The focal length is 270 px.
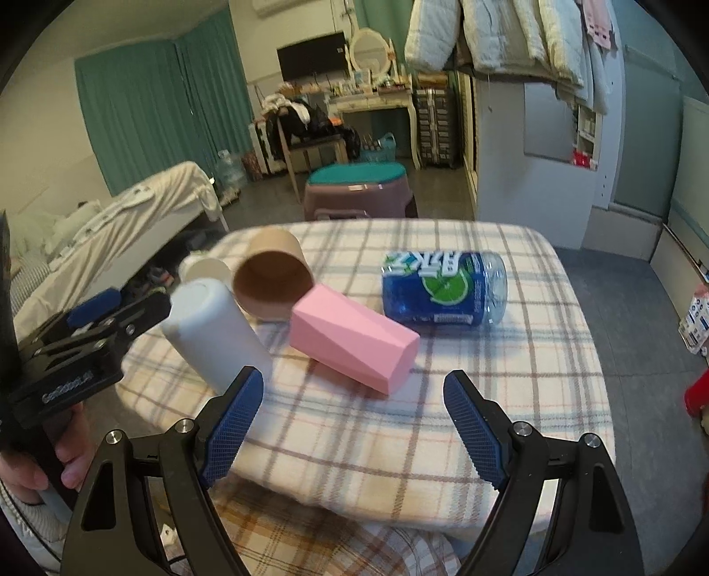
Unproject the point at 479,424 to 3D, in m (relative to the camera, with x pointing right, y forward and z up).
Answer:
(0.041, 0.077, -0.042)

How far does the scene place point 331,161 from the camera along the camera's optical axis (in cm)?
257.9

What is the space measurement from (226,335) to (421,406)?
0.164m

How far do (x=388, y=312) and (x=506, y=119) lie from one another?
108.7 cm

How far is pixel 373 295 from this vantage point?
30.9 centimetres

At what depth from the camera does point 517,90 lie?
0.684 metres

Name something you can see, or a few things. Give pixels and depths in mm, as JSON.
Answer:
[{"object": "blue bottle", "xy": [443, 288], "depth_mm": 218}, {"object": "pink faceted cup", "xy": [354, 341], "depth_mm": 199}]

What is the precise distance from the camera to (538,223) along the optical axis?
105.7 cm

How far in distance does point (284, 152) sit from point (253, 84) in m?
1.676

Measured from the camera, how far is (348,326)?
0.670ft

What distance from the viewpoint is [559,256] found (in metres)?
1.053

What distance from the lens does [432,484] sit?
153 mm

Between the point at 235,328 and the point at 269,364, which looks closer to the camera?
the point at 235,328

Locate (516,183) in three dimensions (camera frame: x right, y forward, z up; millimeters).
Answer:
(709, 970, 501)

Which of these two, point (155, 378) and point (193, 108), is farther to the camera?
point (193, 108)

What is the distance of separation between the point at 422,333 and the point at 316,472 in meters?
0.158

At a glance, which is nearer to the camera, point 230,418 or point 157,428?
point 230,418

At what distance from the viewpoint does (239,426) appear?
8.4 centimetres
